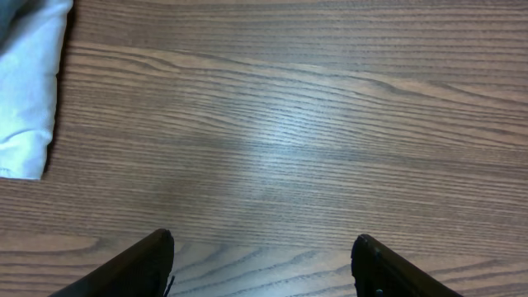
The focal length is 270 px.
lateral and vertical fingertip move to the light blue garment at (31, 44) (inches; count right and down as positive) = (-6.3, -2.2)
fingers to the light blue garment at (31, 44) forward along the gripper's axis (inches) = 4.9
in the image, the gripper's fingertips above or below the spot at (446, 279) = above
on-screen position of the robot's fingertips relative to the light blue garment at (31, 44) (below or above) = below
